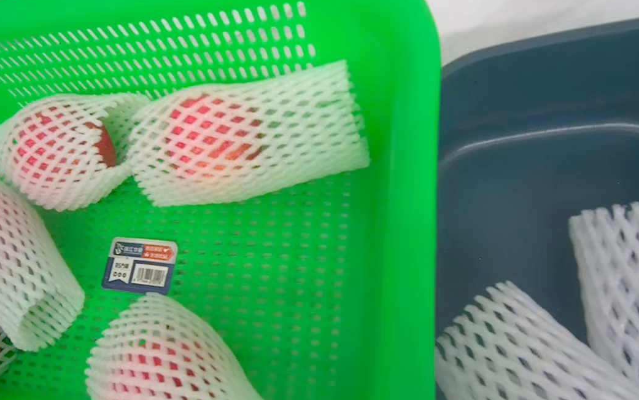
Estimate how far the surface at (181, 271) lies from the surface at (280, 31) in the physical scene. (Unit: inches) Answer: 6.0 in
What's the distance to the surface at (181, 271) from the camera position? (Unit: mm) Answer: 268 mm
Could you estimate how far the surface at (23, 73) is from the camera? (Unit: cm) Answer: 28.4 cm
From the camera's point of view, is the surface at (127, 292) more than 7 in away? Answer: yes
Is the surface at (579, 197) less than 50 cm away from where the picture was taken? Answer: yes
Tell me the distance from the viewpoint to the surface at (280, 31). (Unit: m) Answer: 0.229 m
